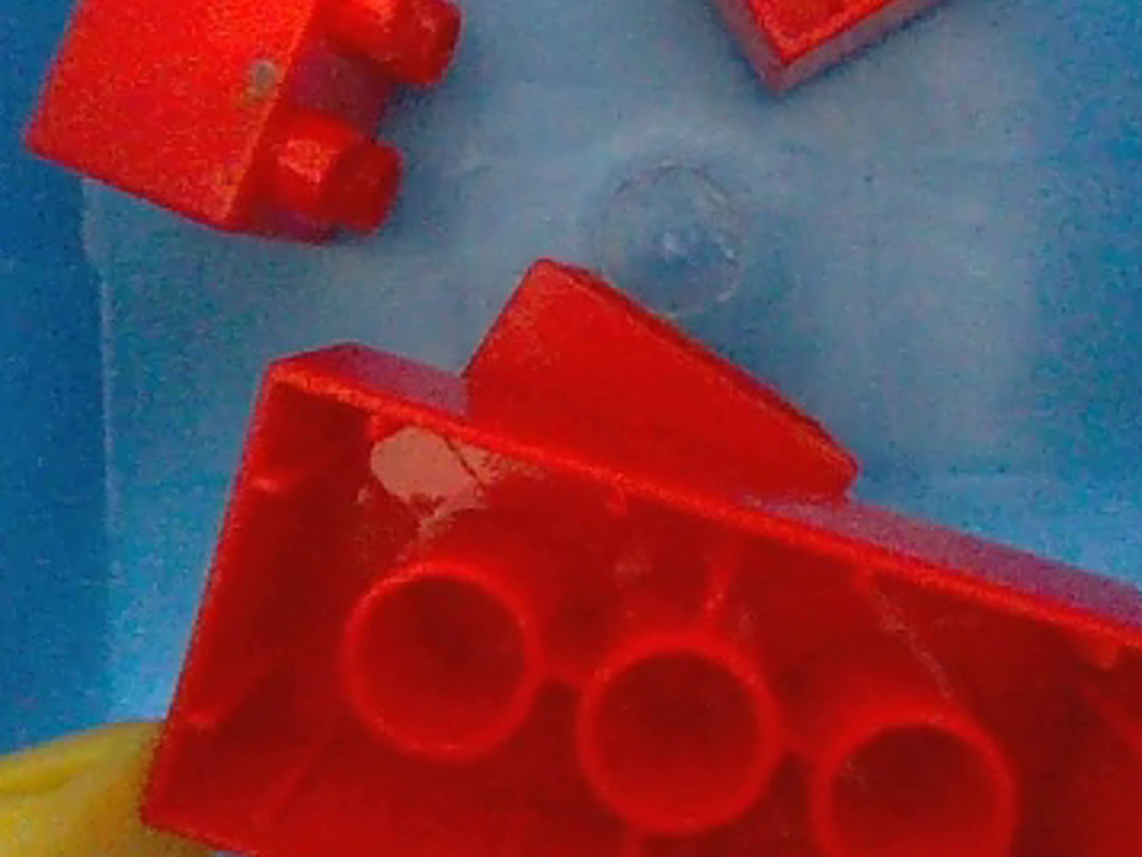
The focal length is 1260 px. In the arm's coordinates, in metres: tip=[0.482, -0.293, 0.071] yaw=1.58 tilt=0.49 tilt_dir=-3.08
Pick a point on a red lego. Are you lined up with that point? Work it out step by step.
Red lego: at (660, 737)
Spot straight below the gripper: (660, 787)
Error right in the image ≈ 0.000 m
Error up in the image ≈ 0.007 m
Image right, in the arm's axes = (cos(yaw), sin(yaw)) = (cos(1.58), sin(1.58)) = (-0.009, 1.000)
Image up, in the arm's axes = (-sin(yaw), cos(yaw)) = (-1.000, -0.009)
Move = error right × image right + error up × image up = 0.000 × (-0.009, 1.000) + 0.007 × (-1.000, -0.009) = (-0.007, 0.000) m
Target = tip + move = (0.482, -0.293) + (-0.007, 0.000) = (0.475, -0.293) m
Distance to move = √((-0.007)² + 0.000²) = 0.007 m
Lined up (within 0.02 m)? 0.007 < 0.02, so yes
